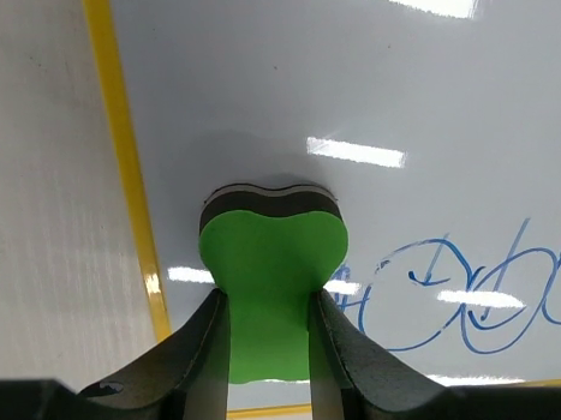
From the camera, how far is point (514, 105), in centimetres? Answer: Approximately 13 centimetres.
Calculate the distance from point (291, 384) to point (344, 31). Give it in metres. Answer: Approximately 0.14 metres.
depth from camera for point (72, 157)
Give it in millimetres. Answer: Approximately 130 millimetres.
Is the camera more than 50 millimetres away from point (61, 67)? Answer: Yes.
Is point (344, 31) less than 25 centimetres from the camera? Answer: Yes.
